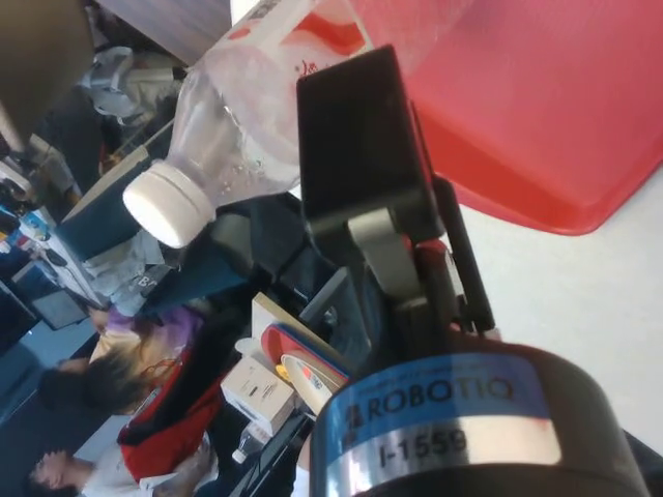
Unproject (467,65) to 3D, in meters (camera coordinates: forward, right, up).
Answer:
(0.401, 0.085, 0.122)

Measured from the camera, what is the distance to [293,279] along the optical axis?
179.6 cm

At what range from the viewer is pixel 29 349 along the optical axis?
6161 mm

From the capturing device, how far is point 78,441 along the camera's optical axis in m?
5.185

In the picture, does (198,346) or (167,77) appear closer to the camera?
(167,77)

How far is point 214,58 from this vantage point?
0.252 m

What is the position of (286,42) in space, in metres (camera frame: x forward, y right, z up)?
(0.251, -0.018, 0.086)

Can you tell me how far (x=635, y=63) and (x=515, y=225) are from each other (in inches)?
6.93

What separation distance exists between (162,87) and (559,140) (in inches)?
82.69

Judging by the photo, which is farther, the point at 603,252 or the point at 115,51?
the point at 115,51

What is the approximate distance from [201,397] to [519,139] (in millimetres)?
2470

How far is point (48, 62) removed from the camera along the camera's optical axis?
5.554 feet

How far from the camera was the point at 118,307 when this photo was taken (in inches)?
80.06

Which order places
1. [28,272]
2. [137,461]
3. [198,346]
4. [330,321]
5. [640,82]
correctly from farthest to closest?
[28,272] → [330,321] → [198,346] → [137,461] → [640,82]

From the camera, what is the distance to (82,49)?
1.830 m

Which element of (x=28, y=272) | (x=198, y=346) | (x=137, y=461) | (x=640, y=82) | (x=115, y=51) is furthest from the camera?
(x=28, y=272)

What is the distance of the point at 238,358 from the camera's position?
2815 millimetres

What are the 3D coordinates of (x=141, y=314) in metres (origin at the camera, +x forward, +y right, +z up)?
(2.085, -0.631, -0.181)

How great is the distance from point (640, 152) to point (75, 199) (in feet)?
7.458

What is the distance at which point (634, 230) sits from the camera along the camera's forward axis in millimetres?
415

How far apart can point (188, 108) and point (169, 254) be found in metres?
1.858

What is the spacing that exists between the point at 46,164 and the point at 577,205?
203.3cm

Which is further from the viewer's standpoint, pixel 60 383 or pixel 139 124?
pixel 60 383
